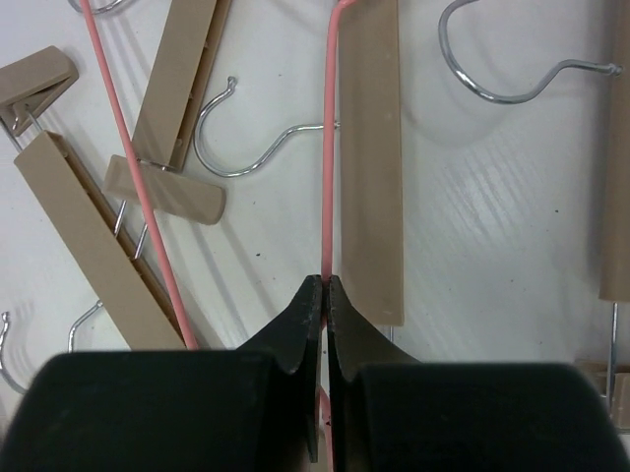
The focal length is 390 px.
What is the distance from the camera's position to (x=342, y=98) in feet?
0.57

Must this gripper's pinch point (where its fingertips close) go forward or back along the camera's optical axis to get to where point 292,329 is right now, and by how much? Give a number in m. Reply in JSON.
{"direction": "back", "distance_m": 0.058}

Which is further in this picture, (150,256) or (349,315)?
(150,256)

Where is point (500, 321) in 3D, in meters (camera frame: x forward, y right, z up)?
(0.173, 0.082, -0.038)

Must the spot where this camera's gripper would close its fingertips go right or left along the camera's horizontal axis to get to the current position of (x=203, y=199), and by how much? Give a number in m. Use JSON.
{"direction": "left", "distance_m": 0.059}

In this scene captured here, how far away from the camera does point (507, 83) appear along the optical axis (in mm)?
175

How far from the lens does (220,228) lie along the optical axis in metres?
0.20

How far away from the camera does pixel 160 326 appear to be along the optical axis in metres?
0.19

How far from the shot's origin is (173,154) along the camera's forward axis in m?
0.19

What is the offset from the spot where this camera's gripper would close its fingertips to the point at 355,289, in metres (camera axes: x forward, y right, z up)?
(0.023, 0.015, -0.005)

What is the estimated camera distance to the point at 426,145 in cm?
18.1

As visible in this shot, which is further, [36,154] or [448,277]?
[36,154]

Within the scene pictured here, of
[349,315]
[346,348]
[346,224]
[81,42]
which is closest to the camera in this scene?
[346,348]

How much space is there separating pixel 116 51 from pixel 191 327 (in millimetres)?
159

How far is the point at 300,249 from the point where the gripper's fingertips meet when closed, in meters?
0.04

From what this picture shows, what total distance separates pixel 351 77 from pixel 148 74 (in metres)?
0.12

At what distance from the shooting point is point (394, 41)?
170mm

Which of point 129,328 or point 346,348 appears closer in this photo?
point 346,348

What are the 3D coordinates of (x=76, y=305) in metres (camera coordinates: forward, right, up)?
(0.213, -0.137, -0.039)

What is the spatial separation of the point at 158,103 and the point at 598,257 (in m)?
0.22

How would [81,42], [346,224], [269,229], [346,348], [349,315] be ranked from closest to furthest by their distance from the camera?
1. [346,348]
2. [349,315]
3. [346,224]
4. [269,229]
5. [81,42]

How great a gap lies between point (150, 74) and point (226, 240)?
0.10 meters

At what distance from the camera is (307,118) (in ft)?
0.63

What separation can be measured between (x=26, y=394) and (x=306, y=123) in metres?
0.17

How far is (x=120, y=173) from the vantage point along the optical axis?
0.19 meters

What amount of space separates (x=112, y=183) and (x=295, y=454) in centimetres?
17.2

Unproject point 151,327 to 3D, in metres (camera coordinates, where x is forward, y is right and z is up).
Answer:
(0.191, -0.084, -0.046)
